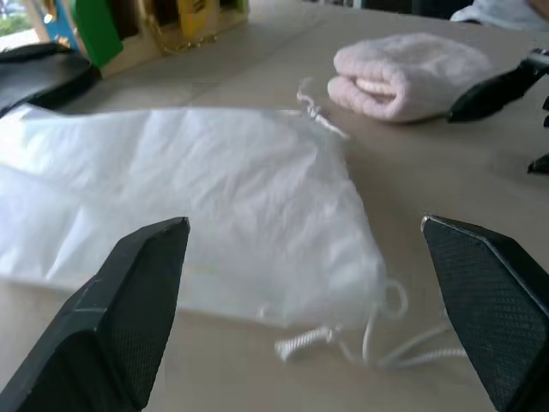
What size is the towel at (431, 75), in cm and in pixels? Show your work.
True size: about 15.6 cm
Opposite edges: (328, 85), (490, 70)
Size in pixels = sqrt((490 - 328)^2 + (85 - 70)^2) = 163 px
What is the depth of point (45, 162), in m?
0.21
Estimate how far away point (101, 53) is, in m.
0.37
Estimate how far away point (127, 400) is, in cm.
6.4
